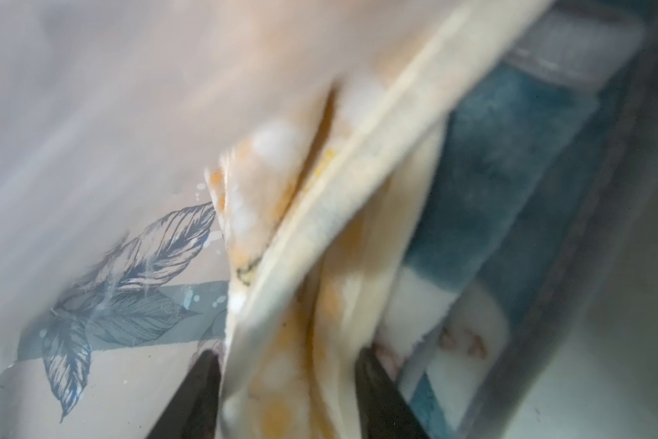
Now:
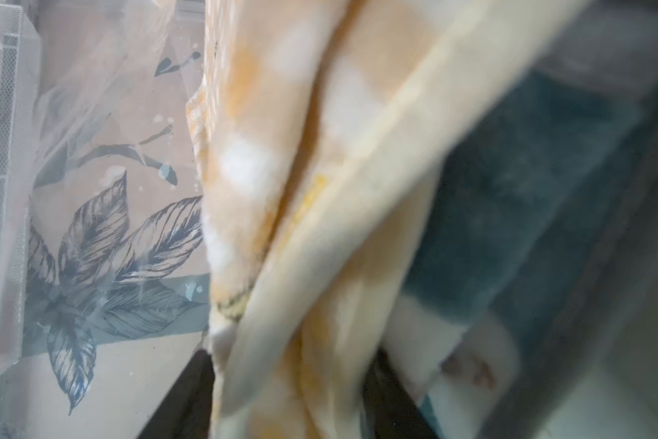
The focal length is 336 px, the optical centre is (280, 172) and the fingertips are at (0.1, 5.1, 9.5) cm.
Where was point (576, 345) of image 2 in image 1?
[557, 313]
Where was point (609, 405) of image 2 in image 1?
[588, 376]
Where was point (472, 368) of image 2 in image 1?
[466, 341]
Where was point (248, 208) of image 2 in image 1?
[274, 177]
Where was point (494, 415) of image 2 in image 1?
[487, 383]
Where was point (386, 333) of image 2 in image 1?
[390, 304]
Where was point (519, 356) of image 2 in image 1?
[508, 327]
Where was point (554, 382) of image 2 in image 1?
[538, 347]
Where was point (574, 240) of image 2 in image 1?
[554, 221]
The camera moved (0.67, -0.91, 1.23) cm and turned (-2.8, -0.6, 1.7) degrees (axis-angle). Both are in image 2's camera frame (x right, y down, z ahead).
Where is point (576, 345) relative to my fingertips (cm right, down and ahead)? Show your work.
Match in image 1: (557, 313)
Lens distortion: small
With the camera's turn undone = (557, 313) rotated by (2.8, 0.6, -1.7) degrees = (562, 287)
Disparity in y = 287 - 345 = -58 px
Pixels from centre = 287 - 172 = 115 px
Depth = (focal length * move down - pixels from centre * move ahead) / disparity = (336 * (-0.91) - 115 * 1.23) / (-58) = (-305.76 - 141.45) / (-58) = -447.21 / (-58) = 7.7 cm
Right of the camera ~ 6.8 cm
Down from the camera ~ 3.7 cm
Offset = (right, down, depth) - fingertips = (6.8, 3.7, 7.7) - (0.1, 5.1, 9.5) = (6.7, -1.4, -1.8) cm
Between the fingers? no
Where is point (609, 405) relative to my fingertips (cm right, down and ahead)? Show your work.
Match in image 1: (588, 376)
Lens distortion: small
With the camera's turn undone = (588, 376) rotated by (2.8, 0.6, -1.7) degrees = (592, 347)
Disparity in y = 347 - 405 = -58 px
Pixels from centre = 347 - 172 = 175 px
Depth = (focal length * move down - pixels from centre * move ahead) / disparity = (336 * (-0.91) - 175 * 1.23) / (-58) = (-305.76 - 215.25) / (-58) = -521.01 / (-58) = 9.0 cm
Right of the camera ~ 8.8 cm
Down from the camera ~ 5.8 cm
Offset = (right, down, depth) - fingertips = (8.8, 5.8, 9.0) - (0.1, 5.1, 9.5) = (8.7, 0.7, -0.5) cm
Between the fingers? no
